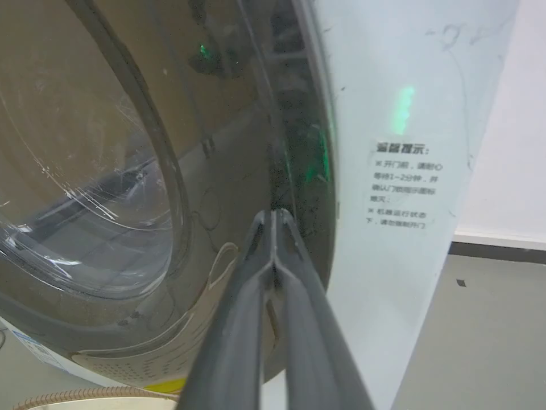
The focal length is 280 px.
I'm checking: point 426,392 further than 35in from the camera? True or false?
false
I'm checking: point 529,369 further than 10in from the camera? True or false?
true
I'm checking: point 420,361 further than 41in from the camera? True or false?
false
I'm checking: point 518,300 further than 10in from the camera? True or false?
true
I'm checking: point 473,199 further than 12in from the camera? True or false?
true
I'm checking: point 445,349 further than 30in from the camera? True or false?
false
